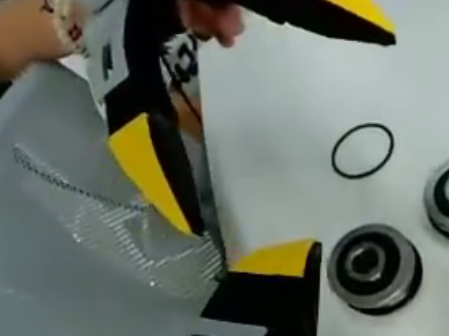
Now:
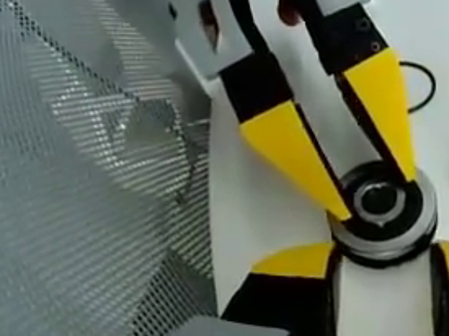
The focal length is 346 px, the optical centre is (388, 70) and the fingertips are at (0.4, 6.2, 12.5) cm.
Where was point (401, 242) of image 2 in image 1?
[392, 291]
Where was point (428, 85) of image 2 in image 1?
[387, 141]
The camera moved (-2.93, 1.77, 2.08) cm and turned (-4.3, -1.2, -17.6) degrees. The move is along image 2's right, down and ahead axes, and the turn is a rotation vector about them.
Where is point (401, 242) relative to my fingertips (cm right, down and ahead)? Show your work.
In image 1: (392, 291)
Lens distortion: too large to triangulate
Depth ~ 10.8 cm
Right of the camera ~ 0.5 cm
Down from the camera ~ 5.9 cm
From the fingertips = (right, down, depth) - fingertips = (0.5, 5.9, 10.8) - (0.4, 6.2, 12.5) = (0.1, -0.3, -1.7) cm
If I closed now, would that point be between the fingertips? yes
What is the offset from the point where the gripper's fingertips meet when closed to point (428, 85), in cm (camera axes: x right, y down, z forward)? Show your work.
In image 1: (387, 141)
Lens distortion: small
Corrected for the turn = (387, 141) rotated by (4.3, 1.2, 17.6) degrees = (377, 112)
Parallax in x = 377 - 428 = -51 px
Pixels from centre = 377 - 388 = -11 px
Depth = (focal length * move right - pixels from centre * move ahead) / parallax = (346 * (-2.93) - (-11) * 2.08) / (-51) = (-1013.78 - (-22.88)) / (-51) = -990.9 / (-51) = 19.4 cm
Right of the camera = (x - centre x) * depth / focal length = (428 - 388) * 19.4 / 346 = 2.2 cm
Down from the camera = (y - centre y) * depth / focal length = (85 - 70) * 19.4 / 346 = 0.8 cm
From the fingertips = (right, down, depth) - fingertips = (2.2, 0.8, 19.4) - (0.4, 6.2, 12.5) = (1.8, -5.4, 6.9) cm
If I closed now, would that point be between the fingertips? no
